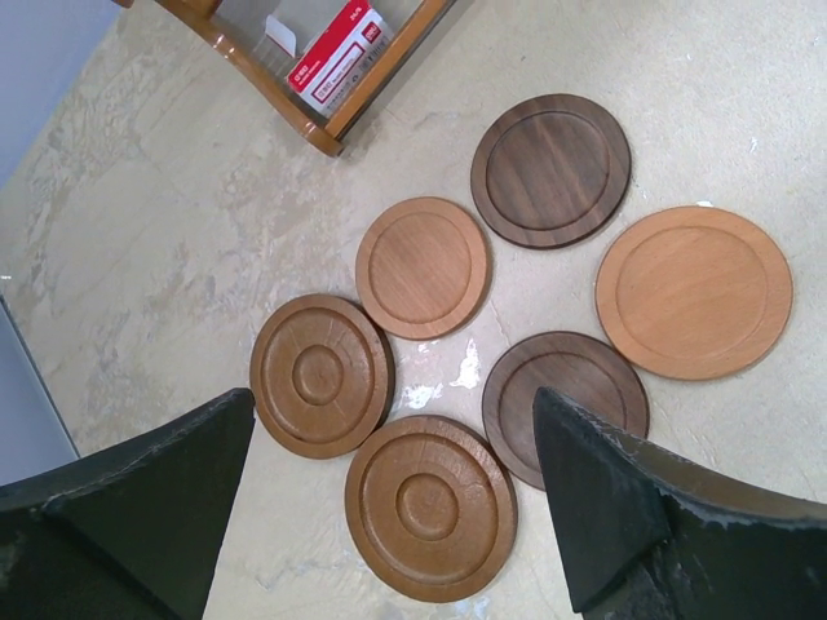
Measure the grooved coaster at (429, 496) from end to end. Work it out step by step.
Physical span ≈ 10.8 cm
Edge pixels: (376, 433), (484, 587)
Span in pixels = √((484 − 376)² + (587 − 433)²) = 188 px
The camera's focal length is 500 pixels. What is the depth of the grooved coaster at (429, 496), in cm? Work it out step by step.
Depth = focal length × physical span / span in pixels = 500 × 10.8 / 188 = 28.7 cm
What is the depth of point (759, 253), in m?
0.244
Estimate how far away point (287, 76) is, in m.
0.316
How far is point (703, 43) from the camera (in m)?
0.264
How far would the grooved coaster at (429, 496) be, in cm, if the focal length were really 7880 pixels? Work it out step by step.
Depth = focal length × physical span / span in pixels = 7880 × 10.8 / 188 = 452.7 cm
